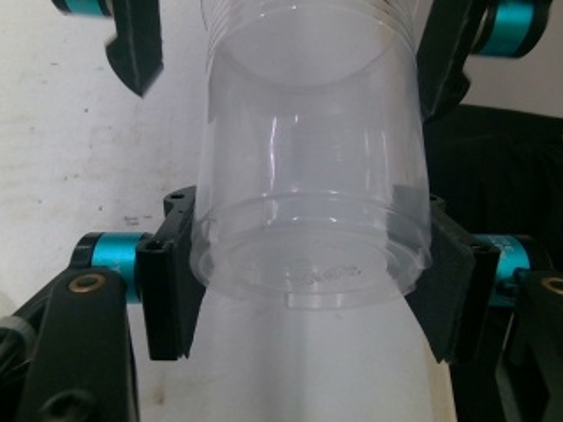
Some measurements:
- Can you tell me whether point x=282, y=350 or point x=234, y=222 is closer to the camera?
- point x=234, y=222
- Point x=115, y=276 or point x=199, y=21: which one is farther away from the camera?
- point x=199, y=21
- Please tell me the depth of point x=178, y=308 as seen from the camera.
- around 8.2 centimeters
